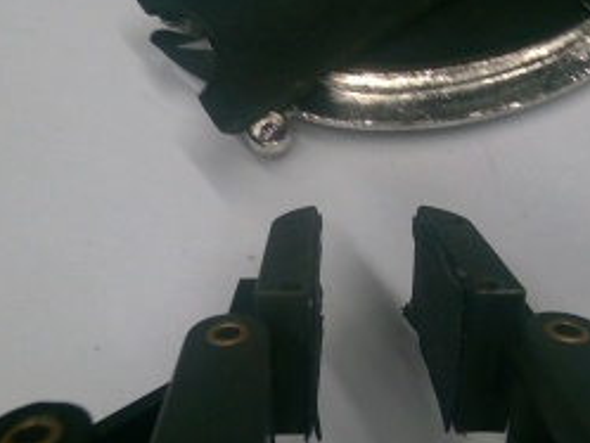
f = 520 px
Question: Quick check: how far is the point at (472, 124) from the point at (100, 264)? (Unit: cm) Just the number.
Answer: 10.5

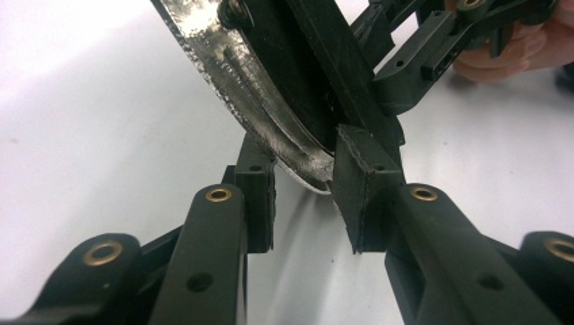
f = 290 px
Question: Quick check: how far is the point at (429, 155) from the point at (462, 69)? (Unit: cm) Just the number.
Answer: 7.2

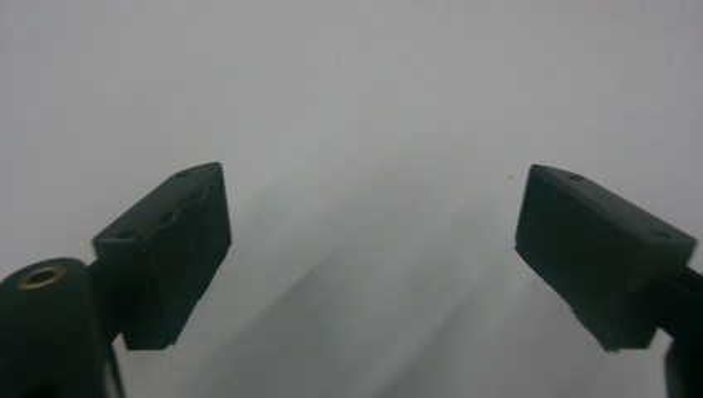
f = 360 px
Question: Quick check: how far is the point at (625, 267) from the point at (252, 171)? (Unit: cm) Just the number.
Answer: 12.3

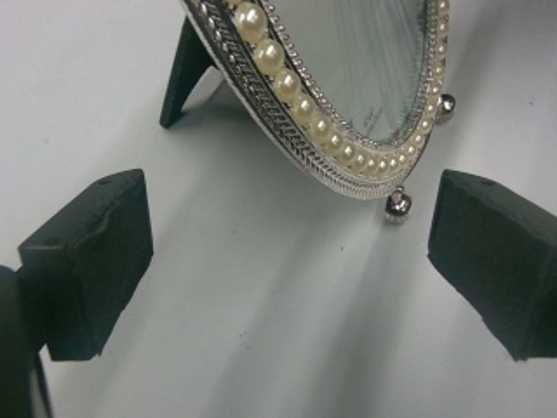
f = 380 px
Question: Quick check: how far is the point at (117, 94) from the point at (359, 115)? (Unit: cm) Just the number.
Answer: 15.3

